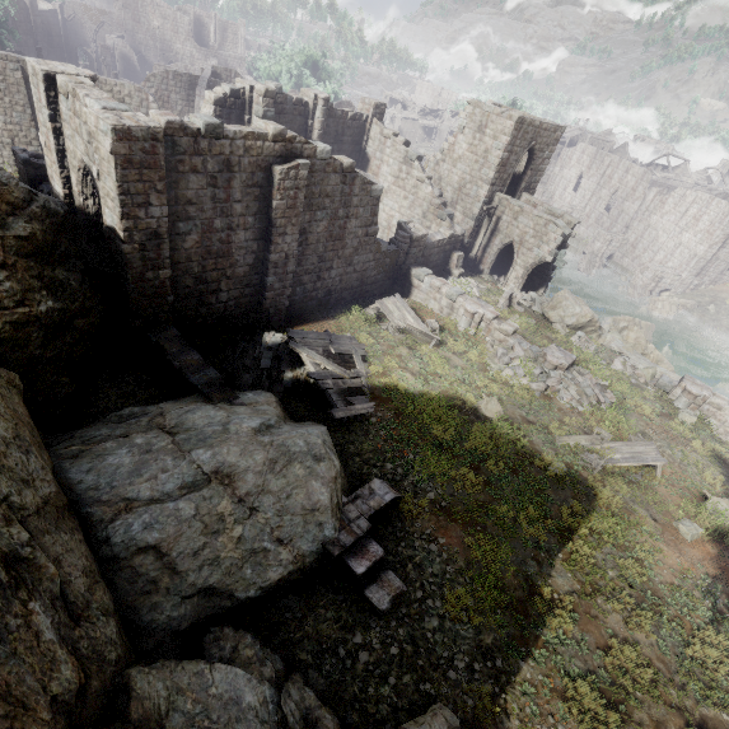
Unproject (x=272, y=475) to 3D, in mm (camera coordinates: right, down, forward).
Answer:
(-2139, 2602, 9413)

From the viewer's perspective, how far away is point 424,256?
24488 millimetres

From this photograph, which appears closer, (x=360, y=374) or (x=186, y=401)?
(x=186, y=401)

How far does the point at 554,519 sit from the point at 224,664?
383 inches

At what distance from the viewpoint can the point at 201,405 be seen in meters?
11.4

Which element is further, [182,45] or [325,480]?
[182,45]

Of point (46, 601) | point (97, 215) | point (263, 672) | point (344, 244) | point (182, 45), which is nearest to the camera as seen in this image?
point (46, 601)

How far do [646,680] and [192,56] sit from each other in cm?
9578

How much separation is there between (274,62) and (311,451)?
259 feet

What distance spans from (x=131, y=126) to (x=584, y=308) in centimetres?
2424

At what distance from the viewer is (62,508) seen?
7.29m

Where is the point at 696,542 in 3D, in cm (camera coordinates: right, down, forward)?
(1028, 554, 1246)

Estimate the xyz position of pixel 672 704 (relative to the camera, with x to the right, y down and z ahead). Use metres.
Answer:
(6.61, 7.30, 8.52)

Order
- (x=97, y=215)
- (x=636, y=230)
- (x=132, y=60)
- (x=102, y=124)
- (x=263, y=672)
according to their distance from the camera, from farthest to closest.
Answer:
(x=132, y=60), (x=636, y=230), (x=97, y=215), (x=102, y=124), (x=263, y=672)

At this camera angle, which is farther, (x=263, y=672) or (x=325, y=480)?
(x=325, y=480)

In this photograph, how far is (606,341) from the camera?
25.7m

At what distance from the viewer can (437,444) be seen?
13.8 meters

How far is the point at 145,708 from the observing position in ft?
18.5

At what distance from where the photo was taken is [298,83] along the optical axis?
63.1 meters

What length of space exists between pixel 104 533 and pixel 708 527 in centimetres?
1720

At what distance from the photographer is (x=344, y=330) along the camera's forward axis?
18.9 meters

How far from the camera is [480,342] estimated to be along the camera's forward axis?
2076 cm

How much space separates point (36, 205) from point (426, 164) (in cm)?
2848
